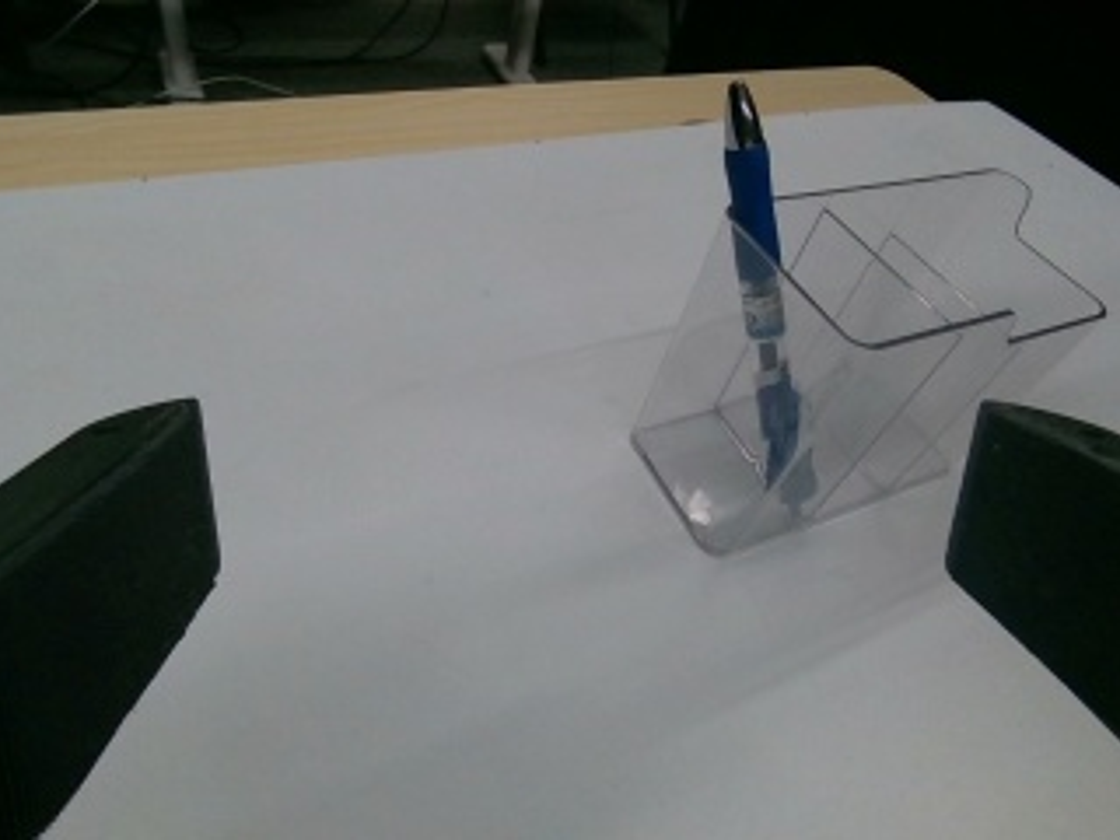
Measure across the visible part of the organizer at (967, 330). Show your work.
Physical size ≈ 15.2 cm
Opposite edges: (637, 422), (1052, 264)
Apparent size = √((1052 − 637)² + (422 − 264)²) = 444 px
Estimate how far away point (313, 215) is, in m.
0.34
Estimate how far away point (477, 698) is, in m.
0.21
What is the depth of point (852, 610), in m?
0.26
